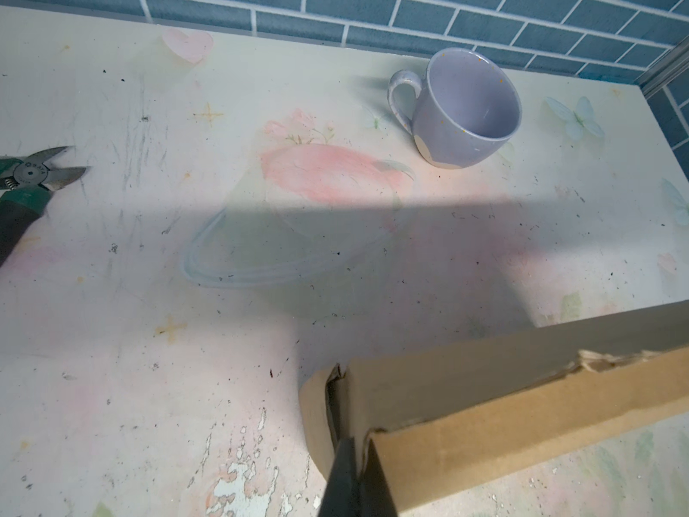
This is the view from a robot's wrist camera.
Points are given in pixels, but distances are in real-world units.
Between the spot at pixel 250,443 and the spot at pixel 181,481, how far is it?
Roughly 5.3 cm in a straight line.
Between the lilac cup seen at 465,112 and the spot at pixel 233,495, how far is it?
Roughly 45.0 cm in a straight line.
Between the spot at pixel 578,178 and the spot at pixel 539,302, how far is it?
Roughly 22.5 cm in a straight line.
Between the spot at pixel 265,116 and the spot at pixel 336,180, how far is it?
Roughly 10.8 cm in a straight line.
